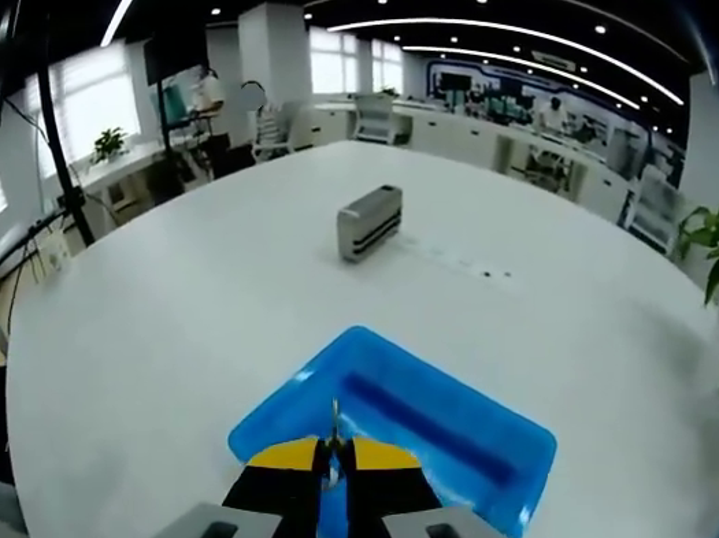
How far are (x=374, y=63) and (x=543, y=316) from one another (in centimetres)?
659.7

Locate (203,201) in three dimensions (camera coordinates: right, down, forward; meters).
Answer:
(-0.333, -0.154, 0.555)

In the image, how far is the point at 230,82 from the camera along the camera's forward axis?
334.8cm

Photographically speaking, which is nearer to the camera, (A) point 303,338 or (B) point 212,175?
(A) point 303,338

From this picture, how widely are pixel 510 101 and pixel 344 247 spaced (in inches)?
206.93

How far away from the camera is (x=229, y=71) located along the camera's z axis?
127.97 inches

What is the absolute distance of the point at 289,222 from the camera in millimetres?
450

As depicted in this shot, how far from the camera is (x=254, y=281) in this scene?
0.327 meters

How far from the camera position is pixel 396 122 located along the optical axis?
2.547 m

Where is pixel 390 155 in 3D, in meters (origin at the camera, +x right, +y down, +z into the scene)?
(0.100, -0.347, 0.835)

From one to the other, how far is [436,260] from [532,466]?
27.5cm

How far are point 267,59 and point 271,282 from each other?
12.765 ft

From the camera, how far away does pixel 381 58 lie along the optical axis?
5.126 metres

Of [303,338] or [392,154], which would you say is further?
[392,154]

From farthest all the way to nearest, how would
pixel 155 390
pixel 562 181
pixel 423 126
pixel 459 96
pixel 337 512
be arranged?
pixel 459 96
pixel 562 181
pixel 423 126
pixel 155 390
pixel 337 512

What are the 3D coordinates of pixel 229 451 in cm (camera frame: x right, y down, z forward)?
(-9.3, 13.1, 16.5)

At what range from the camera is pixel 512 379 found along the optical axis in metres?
0.223

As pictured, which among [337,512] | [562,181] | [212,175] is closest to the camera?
[337,512]

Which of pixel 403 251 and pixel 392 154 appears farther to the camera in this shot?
pixel 392 154

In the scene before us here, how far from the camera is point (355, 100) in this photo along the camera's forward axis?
100.37 inches

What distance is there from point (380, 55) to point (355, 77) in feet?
2.927

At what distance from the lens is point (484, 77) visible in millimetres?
4230

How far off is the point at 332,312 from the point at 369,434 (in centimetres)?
13.3
